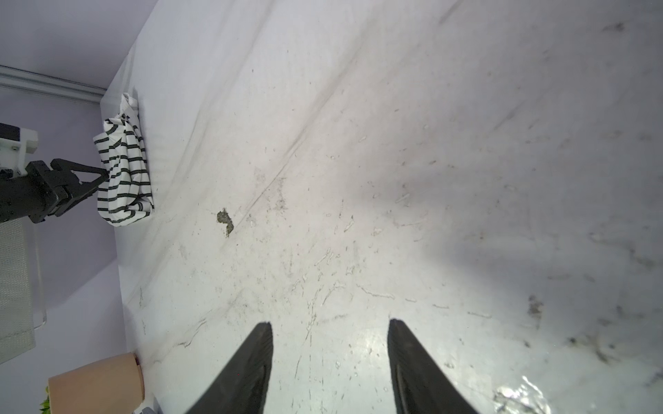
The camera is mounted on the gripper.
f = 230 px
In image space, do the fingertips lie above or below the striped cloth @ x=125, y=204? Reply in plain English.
The fingertips appear below the striped cloth @ x=125, y=204 in the 2D image.
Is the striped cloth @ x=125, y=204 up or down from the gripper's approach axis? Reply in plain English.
Shift down.
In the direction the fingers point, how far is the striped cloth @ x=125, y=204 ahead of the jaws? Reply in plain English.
26.5 centimetres.
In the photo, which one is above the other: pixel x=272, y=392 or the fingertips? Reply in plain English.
The fingertips appear above pixel x=272, y=392 in the photo.
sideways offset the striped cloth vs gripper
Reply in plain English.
Probably 31.5 centimetres left.
